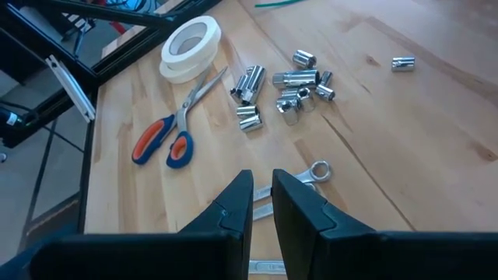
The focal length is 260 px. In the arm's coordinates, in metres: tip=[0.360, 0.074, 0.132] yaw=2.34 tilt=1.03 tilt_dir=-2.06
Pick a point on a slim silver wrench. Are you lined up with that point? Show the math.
Slim silver wrench: pixel (272, 267)
Spot straight below the gripper: (337, 245)
Offset right in the picture ≈ -0.058 m
Offset up in the picture ≈ -0.014 m
Picture right, in the arm's axes = (cos(yaw), sin(yaw)) = (cos(2.34), sin(2.34)) = (-0.696, 0.718)
Picture up, in the arm's axes = (-sin(yaw), cos(yaw)) = (-0.718, -0.696)
Move = offset right × picture right + offset up × picture up = -0.058 × (-0.696, 0.718) + (-0.014) × (-0.718, -0.696) = (0.050, -0.032) m
Goal = tip + move = (0.360, 0.074) + (0.050, -0.032) = (0.410, 0.042) m
Distance to move = √(0.050² + (-0.032)²) = 0.059 m
Lined up (within 0.02 m)? 0.059 ≥ 0.02, so no
